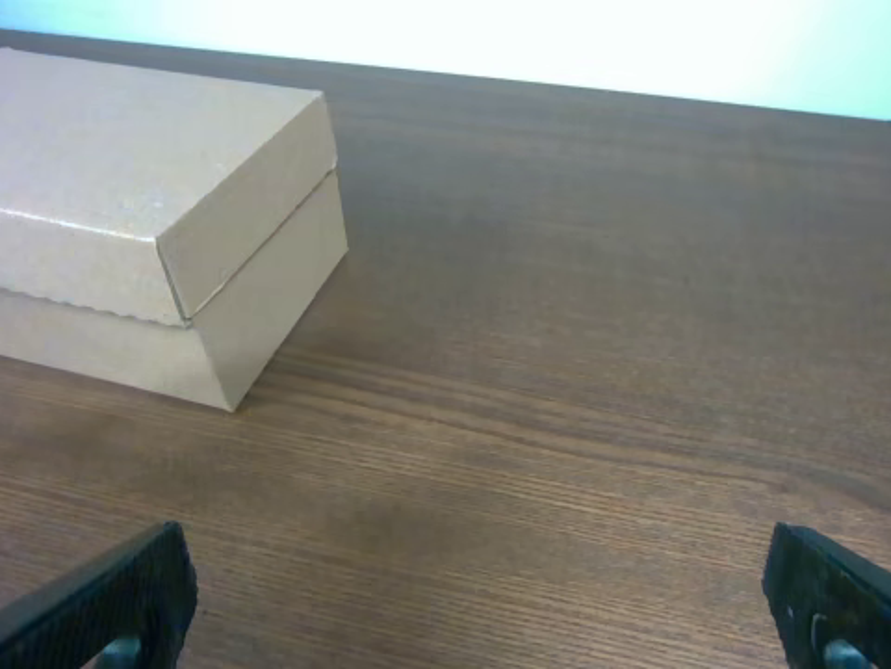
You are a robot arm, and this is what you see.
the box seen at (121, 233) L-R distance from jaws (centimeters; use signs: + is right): -13
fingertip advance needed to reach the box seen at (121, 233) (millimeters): 138
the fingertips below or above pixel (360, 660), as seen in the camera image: above
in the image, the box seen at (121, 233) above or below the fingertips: above
